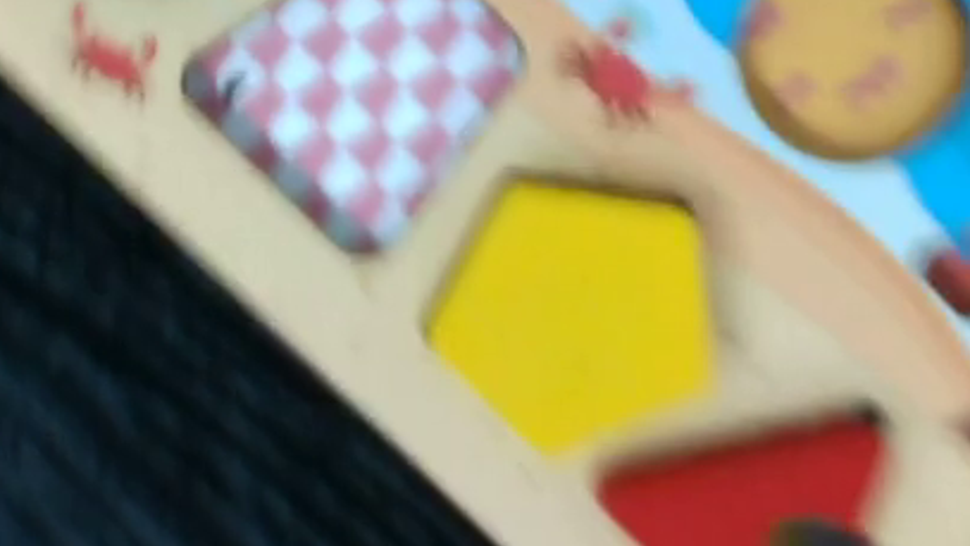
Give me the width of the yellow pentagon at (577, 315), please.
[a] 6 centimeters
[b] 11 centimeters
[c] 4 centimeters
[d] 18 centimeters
c
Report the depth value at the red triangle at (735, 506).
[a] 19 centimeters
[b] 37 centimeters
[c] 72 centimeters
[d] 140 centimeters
a
